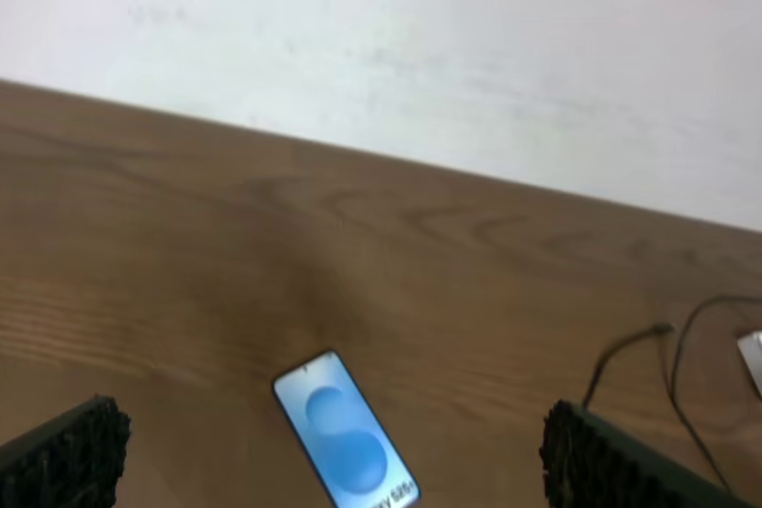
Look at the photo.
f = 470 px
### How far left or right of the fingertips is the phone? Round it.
2 cm to the right

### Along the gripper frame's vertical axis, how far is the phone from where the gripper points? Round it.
28 cm down

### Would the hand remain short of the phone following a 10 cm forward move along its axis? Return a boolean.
true

